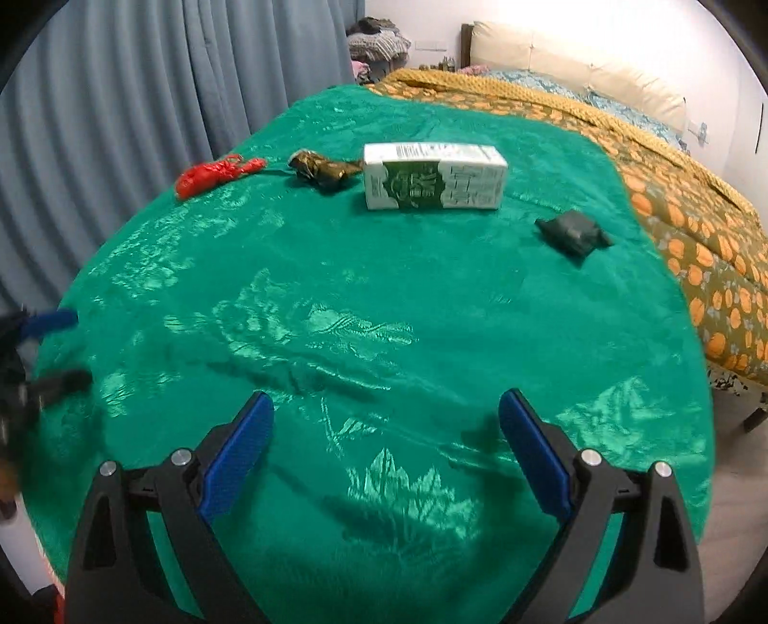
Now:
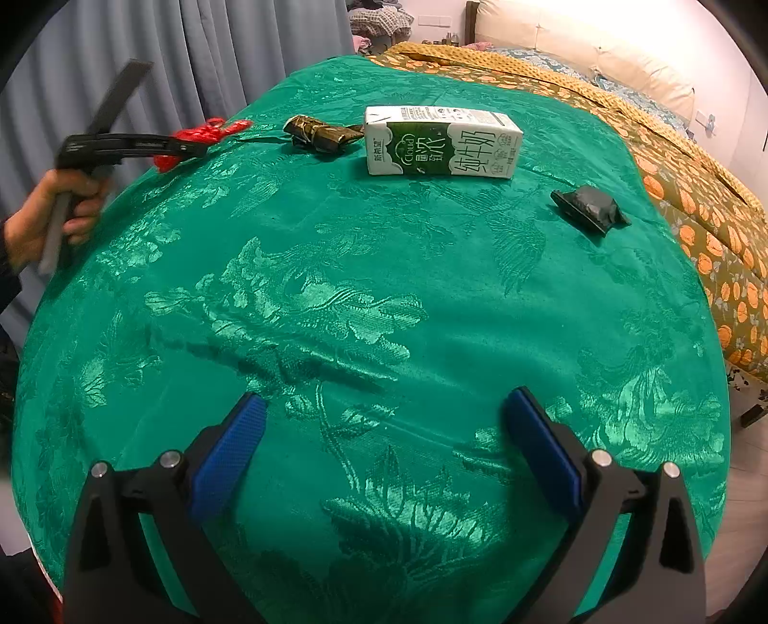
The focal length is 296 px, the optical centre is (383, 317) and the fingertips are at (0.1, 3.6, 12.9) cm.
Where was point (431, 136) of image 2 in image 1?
[423, 173]
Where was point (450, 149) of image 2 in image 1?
[440, 184]
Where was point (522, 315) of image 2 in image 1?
[503, 334]
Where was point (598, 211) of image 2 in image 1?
[579, 235]
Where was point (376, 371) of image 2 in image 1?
[371, 382]
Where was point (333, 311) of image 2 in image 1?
[336, 335]
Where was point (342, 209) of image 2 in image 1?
[344, 243]
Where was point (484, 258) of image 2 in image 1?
[470, 284]
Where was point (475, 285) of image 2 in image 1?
[462, 309]
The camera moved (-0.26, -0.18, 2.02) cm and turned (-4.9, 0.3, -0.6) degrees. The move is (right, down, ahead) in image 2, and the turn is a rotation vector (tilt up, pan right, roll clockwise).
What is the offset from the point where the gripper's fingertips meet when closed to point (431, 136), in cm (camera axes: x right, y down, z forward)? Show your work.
In image 1: (423, 173)
Lens distortion: too large to triangulate
Estimated depth ≈ 18.0 cm
Right of the camera ≈ 3.4 cm
Down from the camera ≈ -12.9 cm
Offset = (right, down, depth) - fingertips = (3.4, -12.9, 18.0) - (0.1, 3.6, 12.9) = (3.3, -16.5, 5.1) cm
Is that point where the fingertips would close? no
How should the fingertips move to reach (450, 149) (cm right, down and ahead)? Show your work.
In image 1: (440, 184)
Lens distortion: too large to triangulate
Estimated depth ≈ 18.9 cm
Right of the camera ≈ 4.9 cm
Down from the camera ≈ -12.4 cm
Offset = (right, down, depth) - fingertips = (4.9, -12.4, 18.9) - (0.1, 3.6, 12.9) = (4.8, -16.0, 6.0) cm
Is that point where the fingertips would close? no
